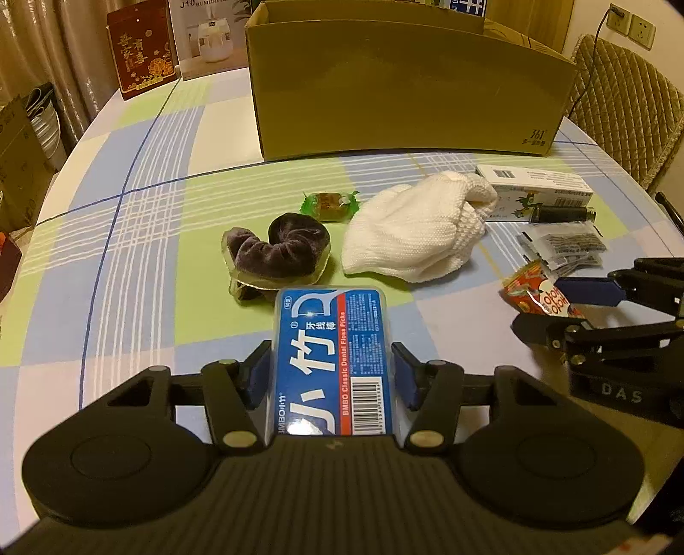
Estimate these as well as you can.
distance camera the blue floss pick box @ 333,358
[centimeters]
13.0 centimeters
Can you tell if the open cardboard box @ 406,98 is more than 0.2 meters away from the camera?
Yep
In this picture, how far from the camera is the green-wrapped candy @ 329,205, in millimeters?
225 millimeters
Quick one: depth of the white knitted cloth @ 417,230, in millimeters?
170 millimeters
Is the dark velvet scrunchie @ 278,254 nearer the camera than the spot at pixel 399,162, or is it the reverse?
The dark velvet scrunchie @ 278,254
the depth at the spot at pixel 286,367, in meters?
0.128 meters
